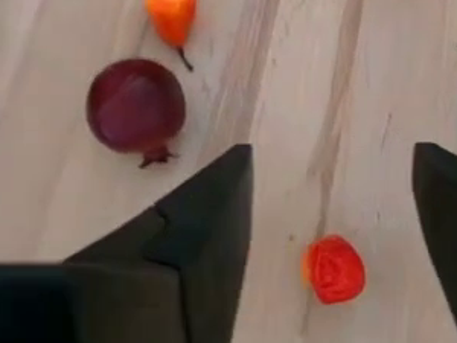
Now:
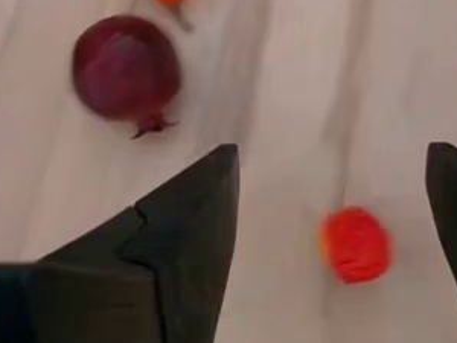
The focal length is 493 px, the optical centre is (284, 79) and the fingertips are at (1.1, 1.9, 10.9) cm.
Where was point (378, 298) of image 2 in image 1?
[352, 318]
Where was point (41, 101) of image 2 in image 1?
[53, 129]
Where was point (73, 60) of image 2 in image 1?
[90, 98]
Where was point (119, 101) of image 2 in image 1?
[130, 136]
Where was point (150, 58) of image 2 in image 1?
[159, 99]
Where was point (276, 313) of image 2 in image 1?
[262, 329]
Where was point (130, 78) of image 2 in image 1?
[140, 116]
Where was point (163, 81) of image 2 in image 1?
[169, 119]
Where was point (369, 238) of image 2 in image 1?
[345, 264]
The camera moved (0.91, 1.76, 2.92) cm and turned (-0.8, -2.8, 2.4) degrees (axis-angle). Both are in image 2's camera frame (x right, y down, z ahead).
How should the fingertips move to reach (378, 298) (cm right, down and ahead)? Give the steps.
In image 1: (352, 318)
Lens distortion: small
Without the rotation = (352, 318) rotated by (0.8, 2.8, -2.4) degrees = (386, 308)
Disparity in y = 308 - 298 = 10 px
Pixels from centre = 308 - 79 = 229 px
Depth = (focal length * move down - pixels from centre * move ahead) / disparity = (493 * 1.76 - 229 * 2.92) / 10 = (867.68 - 668.68) / 10 = 199 / 10 = 19.9 cm
Right of the camera = (x - centre x) * depth / focal length = (378 - 284) * 19.9 / 493 = 3.8 cm
Down from the camera = (y - centre y) * depth / focal length = (298 - 79) * 19.9 / 493 = 8.8 cm
From the fingertips = (right, down, depth) - fingertips = (3.8, 8.8, 19.9) - (1.1, 1.9, 10.9) = (2.7, 6.9, 9.0) cm
If I closed now, would that point be between the fingertips? no
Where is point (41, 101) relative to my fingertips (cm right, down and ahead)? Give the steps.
In image 1: (53, 129)
Lens distortion: small
Without the rotation = (53, 129) rotated by (0.8, 2.8, -2.4) degrees = (84, 130)
Disparity in x = 84 - 41 = 43 px
Pixels from centre = 84 - 284 = -200 px
Depth = (focal length * move right - pixels from centre * move ahead) / disparity = (493 * 0.91 - (-200) * 2.92) / 43 = (448.63 - (-584)) / 43 = 1032.63 / 43 = 24.0 cm
Right of the camera = (x - centre x) * depth / focal length = (41 - 284) * 24.0 / 493 = -11.8 cm
Down from the camera = (y - centre y) * depth / focal length = (101 - 79) * 24.0 / 493 = 1.1 cm
From the fingertips = (right, down, depth) - fingertips = (-11.8, 1.1, 24.0) - (1.1, 1.9, 10.9) = (-12.9, -0.8, 13.1) cm
If I closed now, would that point be between the fingertips? no
